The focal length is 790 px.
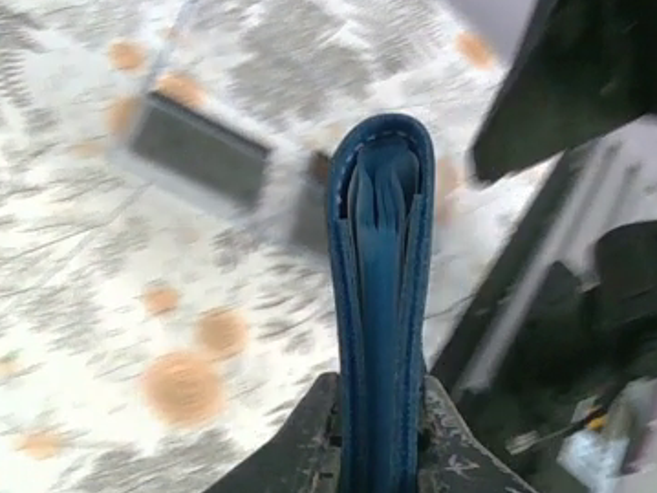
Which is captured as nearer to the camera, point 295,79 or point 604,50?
point 604,50

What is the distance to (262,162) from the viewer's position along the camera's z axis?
0.533 metres

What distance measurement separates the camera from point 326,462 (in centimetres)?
9.9

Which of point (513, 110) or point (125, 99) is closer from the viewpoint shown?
point (513, 110)

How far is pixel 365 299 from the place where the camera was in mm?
113

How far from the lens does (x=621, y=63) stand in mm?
280

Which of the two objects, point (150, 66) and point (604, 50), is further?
point (150, 66)

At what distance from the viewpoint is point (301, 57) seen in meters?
0.613

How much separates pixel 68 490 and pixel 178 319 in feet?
0.363

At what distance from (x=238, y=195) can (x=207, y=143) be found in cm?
4.0

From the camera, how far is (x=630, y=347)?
0.474m

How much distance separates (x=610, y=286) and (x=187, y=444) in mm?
269

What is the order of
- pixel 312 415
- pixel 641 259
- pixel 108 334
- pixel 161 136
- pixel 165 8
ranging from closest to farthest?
pixel 312 415 < pixel 108 334 < pixel 641 259 < pixel 161 136 < pixel 165 8

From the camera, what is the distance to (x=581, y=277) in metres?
0.646

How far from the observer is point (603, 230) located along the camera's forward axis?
27.79 inches

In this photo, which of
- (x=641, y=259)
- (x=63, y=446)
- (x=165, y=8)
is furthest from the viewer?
(x=165, y=8)

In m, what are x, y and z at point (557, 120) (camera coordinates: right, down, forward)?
(0.080, -0.044, 0.272)

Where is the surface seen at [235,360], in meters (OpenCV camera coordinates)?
(-0.052, 0.065, 0.450)

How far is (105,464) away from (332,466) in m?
0.315

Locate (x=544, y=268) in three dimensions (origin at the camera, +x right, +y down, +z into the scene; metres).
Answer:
(0.177, 0.018, 0.632)

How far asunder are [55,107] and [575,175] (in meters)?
0.467

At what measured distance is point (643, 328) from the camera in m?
0.462

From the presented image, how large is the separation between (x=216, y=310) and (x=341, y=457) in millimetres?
364
